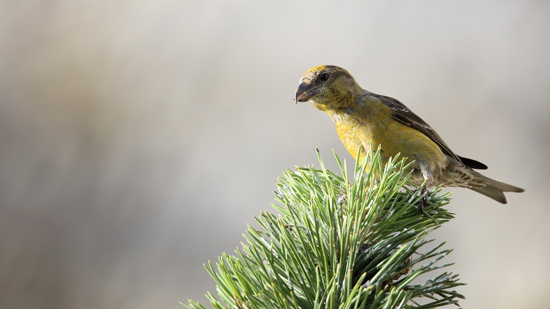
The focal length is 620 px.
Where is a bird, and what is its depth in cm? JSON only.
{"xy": [393, 133], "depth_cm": 38.0}
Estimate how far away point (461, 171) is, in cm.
41.8
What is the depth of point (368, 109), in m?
0.39
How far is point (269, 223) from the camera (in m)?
0.25
